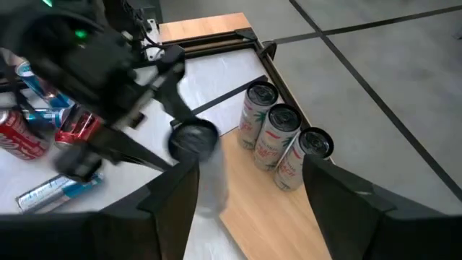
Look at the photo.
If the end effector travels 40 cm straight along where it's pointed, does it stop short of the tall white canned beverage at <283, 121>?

no

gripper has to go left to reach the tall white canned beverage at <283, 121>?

no

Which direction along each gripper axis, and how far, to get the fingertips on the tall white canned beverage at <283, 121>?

right: 7.3 cm, down: 6.1 cm, forward: 25.5 cm

